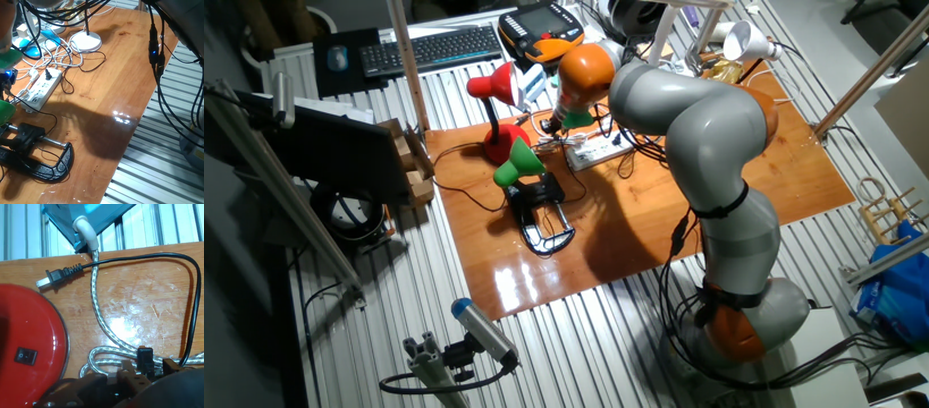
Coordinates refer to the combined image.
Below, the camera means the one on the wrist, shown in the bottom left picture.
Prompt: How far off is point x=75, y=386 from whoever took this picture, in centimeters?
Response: From the lens, point x=75, y=386 is about 12.1 cm away.

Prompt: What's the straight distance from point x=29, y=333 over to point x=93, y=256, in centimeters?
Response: A string stretched from point x=29, y=333 to point x=93, y=256 would measure 10.8 cm.

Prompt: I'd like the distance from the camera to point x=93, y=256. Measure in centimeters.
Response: Seen from the camera, point x=93, y=256 lies at a depth of 28.8 cm.

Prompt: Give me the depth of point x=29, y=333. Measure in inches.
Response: In this image, the depth of point x=29, y=333 is roughly 10.1 in.

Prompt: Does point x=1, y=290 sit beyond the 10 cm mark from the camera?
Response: yes

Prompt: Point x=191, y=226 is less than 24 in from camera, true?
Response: yes

